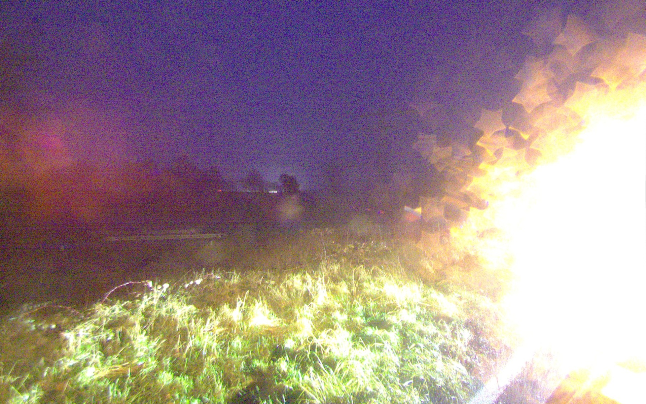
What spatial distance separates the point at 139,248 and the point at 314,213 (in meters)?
50.9

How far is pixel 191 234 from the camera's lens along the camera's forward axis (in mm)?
28084

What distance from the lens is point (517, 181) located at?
2674 cm

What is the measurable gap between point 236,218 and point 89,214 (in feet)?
103

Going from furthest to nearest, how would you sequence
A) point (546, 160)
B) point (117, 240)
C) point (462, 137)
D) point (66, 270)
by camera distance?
1. point (117, 240)
2. point (546, 160)
3. point (66, 270)
4. point (462, 137)

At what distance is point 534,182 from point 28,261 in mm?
36533

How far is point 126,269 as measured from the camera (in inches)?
983

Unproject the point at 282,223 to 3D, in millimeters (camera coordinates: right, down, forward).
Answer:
(-5636, 3780, 52657)

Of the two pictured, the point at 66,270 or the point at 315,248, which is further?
the point at 66,270

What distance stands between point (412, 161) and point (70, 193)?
83190mm

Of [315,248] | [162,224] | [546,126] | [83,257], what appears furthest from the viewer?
[546,126]

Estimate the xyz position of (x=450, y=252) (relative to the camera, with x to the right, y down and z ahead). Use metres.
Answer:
(2.99, 1.19, 7.61)

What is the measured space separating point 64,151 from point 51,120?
46.6ft

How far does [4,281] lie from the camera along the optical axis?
16.8m

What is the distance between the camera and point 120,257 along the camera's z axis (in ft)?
83.8

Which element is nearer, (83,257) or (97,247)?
(83,257)

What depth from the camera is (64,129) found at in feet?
64.7

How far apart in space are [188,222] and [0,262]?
43.7 metres

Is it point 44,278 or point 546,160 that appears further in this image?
point 546,160

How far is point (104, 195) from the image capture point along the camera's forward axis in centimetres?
7386

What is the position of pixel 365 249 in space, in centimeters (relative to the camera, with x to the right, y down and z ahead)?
(107, 112, 762)

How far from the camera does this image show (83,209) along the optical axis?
2674 inches

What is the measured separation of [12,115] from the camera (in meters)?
17.9
